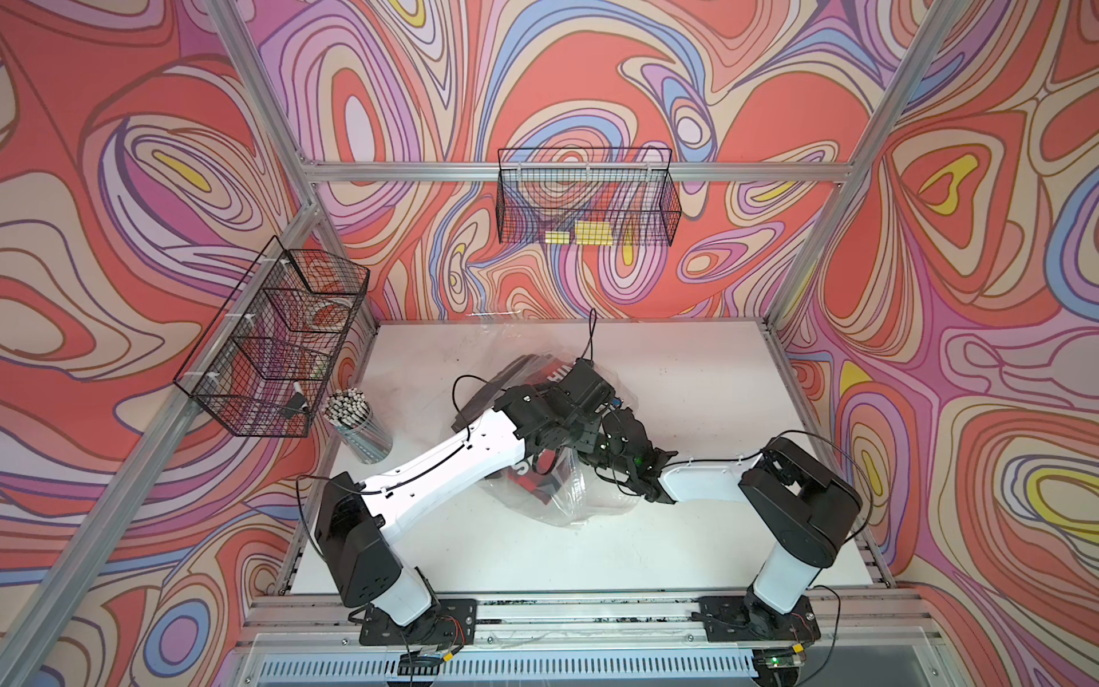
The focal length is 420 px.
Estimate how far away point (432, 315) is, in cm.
125.4
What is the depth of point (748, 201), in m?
0.999
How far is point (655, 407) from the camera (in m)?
1.078
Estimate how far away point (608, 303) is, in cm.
123.5
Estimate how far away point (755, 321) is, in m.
1.257
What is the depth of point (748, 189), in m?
0.978
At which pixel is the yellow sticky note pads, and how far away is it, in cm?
(584, 235), 84.7 cm
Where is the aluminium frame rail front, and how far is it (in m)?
(549, 640), 0.739 m
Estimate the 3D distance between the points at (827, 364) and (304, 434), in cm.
113.3
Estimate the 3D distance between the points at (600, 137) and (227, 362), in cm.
81.6
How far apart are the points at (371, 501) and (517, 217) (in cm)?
78.0
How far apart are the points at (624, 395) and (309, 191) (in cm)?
82.7
